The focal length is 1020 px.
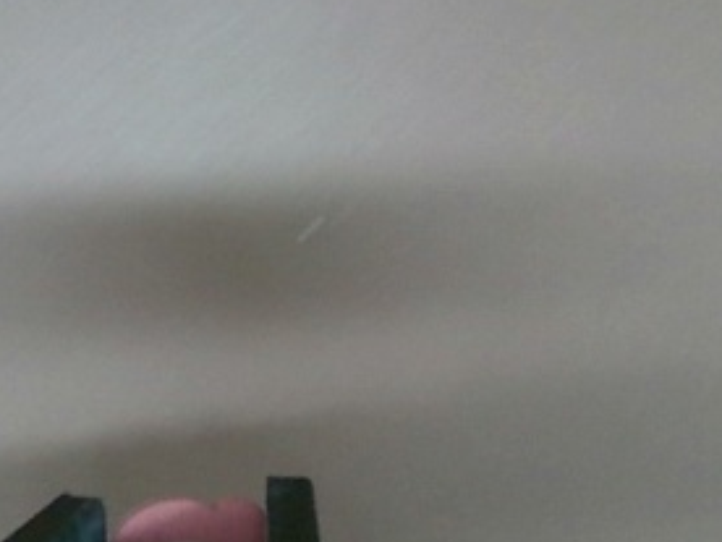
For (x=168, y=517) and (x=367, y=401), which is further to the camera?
(x=367, y=401)

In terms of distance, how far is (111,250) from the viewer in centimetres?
22.1

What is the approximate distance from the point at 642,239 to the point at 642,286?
0.036ft

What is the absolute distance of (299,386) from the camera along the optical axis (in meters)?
0.232

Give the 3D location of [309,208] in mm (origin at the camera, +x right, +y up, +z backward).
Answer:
(-12, 14, -229)

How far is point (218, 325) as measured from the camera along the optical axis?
0.227 meters

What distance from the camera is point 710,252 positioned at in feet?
0.815

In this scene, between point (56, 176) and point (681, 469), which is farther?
point (681, 469)

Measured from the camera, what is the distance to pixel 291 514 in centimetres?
15.1

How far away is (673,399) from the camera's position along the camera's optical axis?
250mm

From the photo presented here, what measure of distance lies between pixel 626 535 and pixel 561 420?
31mm

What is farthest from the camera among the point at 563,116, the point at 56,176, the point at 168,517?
the point at 563,116

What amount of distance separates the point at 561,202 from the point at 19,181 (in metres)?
0.123

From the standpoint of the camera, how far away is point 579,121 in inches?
9.41

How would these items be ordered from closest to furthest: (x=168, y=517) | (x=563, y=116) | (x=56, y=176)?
(x=168, y=517)
(x=56, y=176)
(x=563, y=116)

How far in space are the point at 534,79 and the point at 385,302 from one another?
61 mm

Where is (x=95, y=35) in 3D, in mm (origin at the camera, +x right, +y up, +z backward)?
(-59, 52, -215)

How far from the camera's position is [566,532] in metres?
0.248

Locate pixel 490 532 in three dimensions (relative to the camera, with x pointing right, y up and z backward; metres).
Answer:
(0.029, -0.059, -0.245)

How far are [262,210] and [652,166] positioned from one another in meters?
0.092

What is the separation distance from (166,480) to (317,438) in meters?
0.035

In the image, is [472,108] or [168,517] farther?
[472,108]

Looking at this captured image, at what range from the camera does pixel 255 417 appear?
0.231 metres
